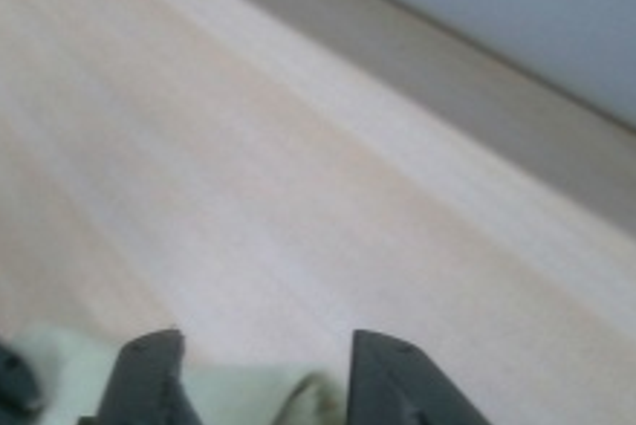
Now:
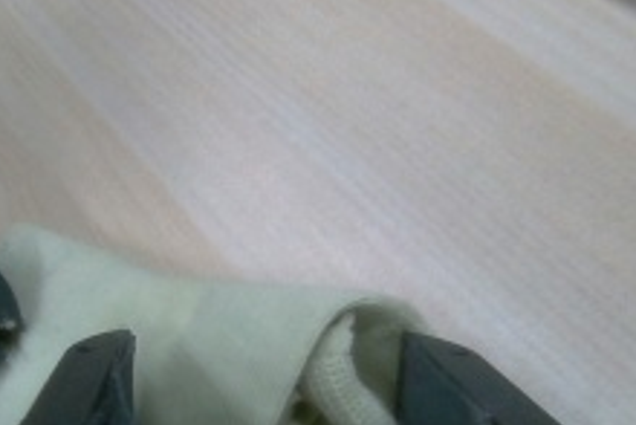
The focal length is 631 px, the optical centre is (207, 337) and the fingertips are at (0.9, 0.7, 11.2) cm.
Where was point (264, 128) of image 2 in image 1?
[238, 249]
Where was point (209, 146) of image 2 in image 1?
[193, 260]
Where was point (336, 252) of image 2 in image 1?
[297, 352]
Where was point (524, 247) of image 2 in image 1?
[444, 350]
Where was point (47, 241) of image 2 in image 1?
[63, 335]
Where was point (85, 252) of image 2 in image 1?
[94, 344]
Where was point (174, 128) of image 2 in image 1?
[164, 245]
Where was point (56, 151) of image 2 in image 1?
[62, 260]
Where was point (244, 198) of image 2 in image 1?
[222, 304]
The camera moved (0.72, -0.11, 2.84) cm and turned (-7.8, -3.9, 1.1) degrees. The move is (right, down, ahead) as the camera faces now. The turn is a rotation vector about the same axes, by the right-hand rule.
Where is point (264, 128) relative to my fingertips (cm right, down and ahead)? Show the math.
In image 1: (238, 249)
Lens distortion: small
Without the rotation = (238, 249) rotated by (7.8, 3.9, -1.1) degrees = (280, 157)
Parallax in y = 157 - 128 = 29 px
Pixels from centre = 157 - 337 = -180 px
Depth = (focal length × move down - pixels from centre × move ahead) / parallax = (631 × (-0.11) - (-180) × 2.84) / 29 = (-69.41 - (-511.2)) / 29 = 441.79 / 29 = 15.2 cm
Right of the camera = (x - centre x) × depth / focal length = (264 - 207) × 15.2 / 631 = 1.4 cm
Down from the camera = (y - centre y) × depth / focal length = (128 - 337) × 15.2 / 631 = -5.0 cm
From the fingertips = (right, down, depth) - fingertips = (1.4, -5.0, 15.2) - (0.9, 0.7, 11.2) = (0.5, -5.7, 4.0) cm
Between the fingers? no
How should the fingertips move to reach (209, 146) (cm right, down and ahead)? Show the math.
In image 1: (193, 260)
Lens distortion: small
Without the rotation = (193, 260) rotated by (7.8, 3.9, -1.1) degrees = (234, 171)
Parallax in x = 234 - 209 = 25 px
Pixels from centre = 234 - 207 = 27 px
Depth = (focal length × move right - pixels from centre × move ahead) / parallax = (631 × 0.72 - 27 × 2.84) / 25 = (454.32 - 76.68) / 25 = 377.64 / 25 = 15.1 cm
Right of the camera = (x - centre x) × depth / focal length = (209 - 207) × 15.1 / 631 = 0.0 cm
Down from the camera = (y - centre y) × depth / focal length = (146 - 337) × 15.1 / 631 = -4.6 cm
From the fingertips = (right, down, depth) - fingertips = (0.0, -4.6, 15.1) - (0.9, 0.7, 11.2) = (-0.9, -5.3, 3.9) cm
Between the fingers? no
